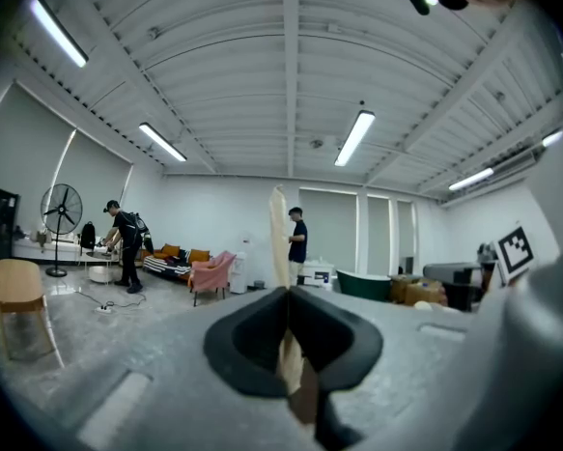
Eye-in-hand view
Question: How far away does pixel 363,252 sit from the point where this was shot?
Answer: The depth is 313.4cm.

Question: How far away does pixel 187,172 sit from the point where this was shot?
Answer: The depth is 337.0cm.

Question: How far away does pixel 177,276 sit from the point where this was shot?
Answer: The depth is 251.8cm.

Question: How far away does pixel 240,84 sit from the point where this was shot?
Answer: The depth is 123.3cm.

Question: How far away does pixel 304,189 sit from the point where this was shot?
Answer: The depth is 349.3cm.

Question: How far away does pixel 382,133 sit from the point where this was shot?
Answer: The depth is 172.2cm.

